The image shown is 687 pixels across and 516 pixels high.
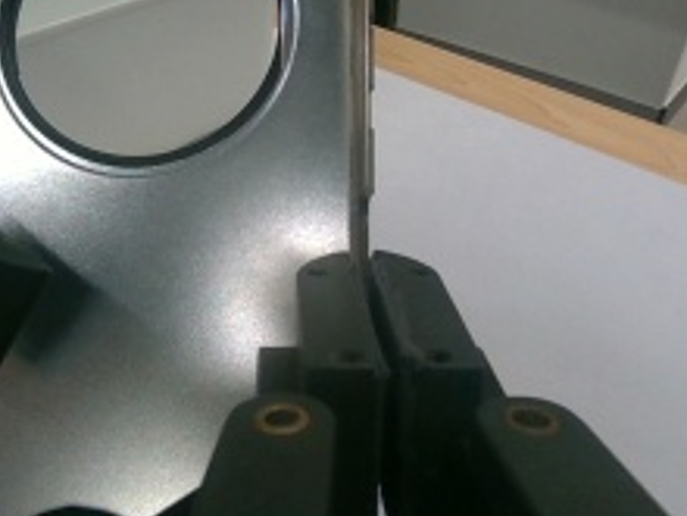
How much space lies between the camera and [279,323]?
0.332 ft

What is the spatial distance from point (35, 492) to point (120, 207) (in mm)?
44

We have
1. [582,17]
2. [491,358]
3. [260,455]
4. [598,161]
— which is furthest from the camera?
[582,17]

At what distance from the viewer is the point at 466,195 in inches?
14.53

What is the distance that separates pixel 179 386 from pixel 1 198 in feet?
0.14

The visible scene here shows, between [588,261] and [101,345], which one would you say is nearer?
[101,345]

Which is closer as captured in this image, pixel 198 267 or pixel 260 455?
pixel 260 455

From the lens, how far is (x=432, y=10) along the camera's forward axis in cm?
181.0

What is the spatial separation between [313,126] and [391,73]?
384 millimetres

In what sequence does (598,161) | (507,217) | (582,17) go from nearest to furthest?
(507,217), (598,161), (582,17)

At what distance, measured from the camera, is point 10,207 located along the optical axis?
104 millimetres

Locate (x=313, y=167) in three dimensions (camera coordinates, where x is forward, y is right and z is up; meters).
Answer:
(0.107, -0.005, 0.014)

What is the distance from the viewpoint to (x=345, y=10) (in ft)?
0.38

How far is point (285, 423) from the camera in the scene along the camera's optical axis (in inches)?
2.64

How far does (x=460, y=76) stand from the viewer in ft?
1.72

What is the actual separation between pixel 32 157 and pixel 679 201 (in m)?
0.35

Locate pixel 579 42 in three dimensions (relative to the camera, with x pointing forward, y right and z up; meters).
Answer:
(1.681, 0.562, 0.517)

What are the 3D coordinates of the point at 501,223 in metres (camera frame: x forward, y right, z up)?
(0.351, 0.079, 0.017)

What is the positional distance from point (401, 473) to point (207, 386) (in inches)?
1.40

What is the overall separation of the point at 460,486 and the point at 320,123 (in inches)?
2.38

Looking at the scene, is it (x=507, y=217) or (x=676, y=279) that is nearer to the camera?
(x=676, y=279)

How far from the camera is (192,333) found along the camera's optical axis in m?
0.10

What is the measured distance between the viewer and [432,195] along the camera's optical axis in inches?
14.48
